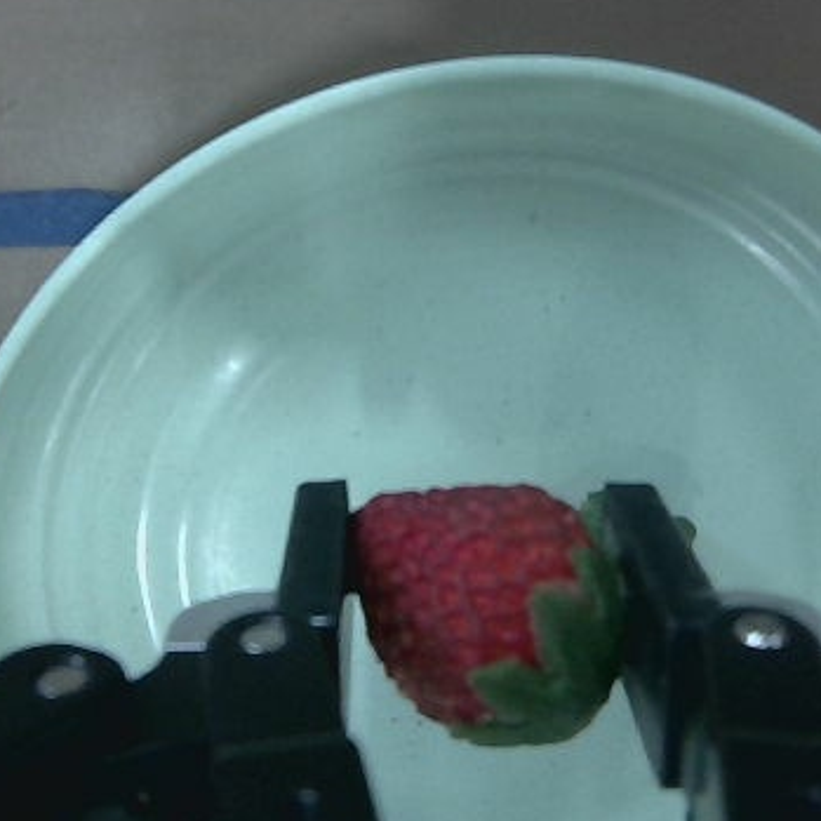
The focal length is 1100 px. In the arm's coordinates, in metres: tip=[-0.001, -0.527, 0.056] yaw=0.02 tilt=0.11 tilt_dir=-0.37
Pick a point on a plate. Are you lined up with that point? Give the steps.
Plate: pixel (568, 274)
Where the gripper would land: (481, 548)
Gap right in the image ≈ 0.023 m
Gap up in the image ≈ 0.029 m
Image right, in the arm's axes = (cos(yaw), sin(yaw)) = (cos(0.02), sin(0.02)) = (1.000, 0.020)
Image up, in the arm's axes = (-sin(yaw), cos(yaw)) = (-0.020, 1.000)
Move = gap right * image right + gap up * image up = 0.023 * (1.000, 0.020) + 0.029 * (-0.020, 1.000) = (0.022, 0.029) m
New position = tip + move = (-0.001, -0.527) + (0.022, 0.029) = (0.021, -0.498) m
Distance to move = sqrt(0.022^2 + 0.029^2) = 0.036 m
Lined up (within 0.02 m)? 0.036 >= 0.02, so no
